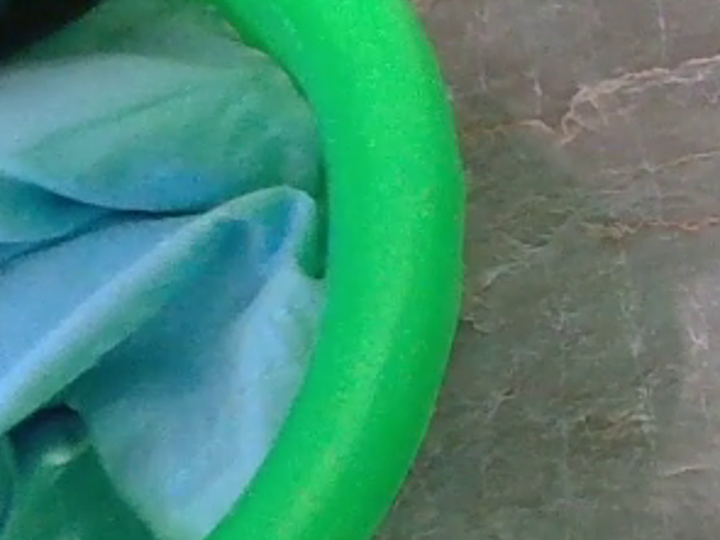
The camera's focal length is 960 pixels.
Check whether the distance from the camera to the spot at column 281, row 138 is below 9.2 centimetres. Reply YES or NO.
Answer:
NO
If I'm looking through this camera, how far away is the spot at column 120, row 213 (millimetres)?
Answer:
159 millimetres
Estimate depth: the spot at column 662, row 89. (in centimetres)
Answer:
19.5 centimetres
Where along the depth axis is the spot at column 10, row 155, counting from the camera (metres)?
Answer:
0.142 metres
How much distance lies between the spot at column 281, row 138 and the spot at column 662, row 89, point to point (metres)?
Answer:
0.083 metres
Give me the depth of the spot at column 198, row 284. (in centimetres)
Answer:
15.8 centimetres
